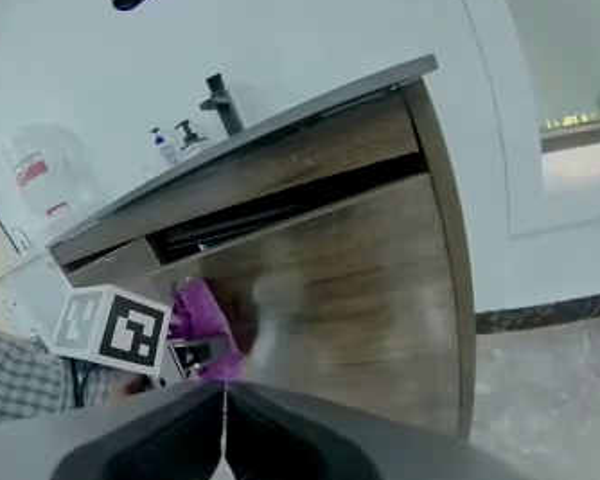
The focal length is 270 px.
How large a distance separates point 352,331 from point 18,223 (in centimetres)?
258.9

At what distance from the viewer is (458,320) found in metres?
0.28

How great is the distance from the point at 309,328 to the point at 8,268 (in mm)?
1848

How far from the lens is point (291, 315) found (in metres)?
0.32

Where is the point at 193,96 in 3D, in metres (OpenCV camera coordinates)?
(-0.295, -0.433, 0.706)

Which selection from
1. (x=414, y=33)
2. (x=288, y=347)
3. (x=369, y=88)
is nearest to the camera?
(x=369, y=88)

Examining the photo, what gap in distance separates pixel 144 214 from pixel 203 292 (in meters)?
0.15

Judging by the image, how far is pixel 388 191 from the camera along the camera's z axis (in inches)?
9.61

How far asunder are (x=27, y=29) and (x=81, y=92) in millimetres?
543

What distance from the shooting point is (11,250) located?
1.66 meters

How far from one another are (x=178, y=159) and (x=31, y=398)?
0.81m

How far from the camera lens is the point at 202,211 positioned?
309mm

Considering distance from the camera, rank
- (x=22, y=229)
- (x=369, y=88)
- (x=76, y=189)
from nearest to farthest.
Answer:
(x=369, y=88) < (x=76, y=189) < (x=22, y=229)

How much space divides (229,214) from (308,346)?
0.645 ft

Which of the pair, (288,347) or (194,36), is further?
(194,36)

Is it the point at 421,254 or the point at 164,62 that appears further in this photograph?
the point at 164,62

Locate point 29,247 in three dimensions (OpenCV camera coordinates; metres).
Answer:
(-2.098, 0.048, 1.458)

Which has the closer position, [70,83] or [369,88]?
[369,88]

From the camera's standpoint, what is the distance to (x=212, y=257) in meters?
0.31

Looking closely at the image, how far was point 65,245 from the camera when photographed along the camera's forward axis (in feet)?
1.48

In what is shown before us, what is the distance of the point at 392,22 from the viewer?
0.53m

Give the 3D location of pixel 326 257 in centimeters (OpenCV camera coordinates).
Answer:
(2.7, 1.8, 28.2)

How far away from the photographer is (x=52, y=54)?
0.70m
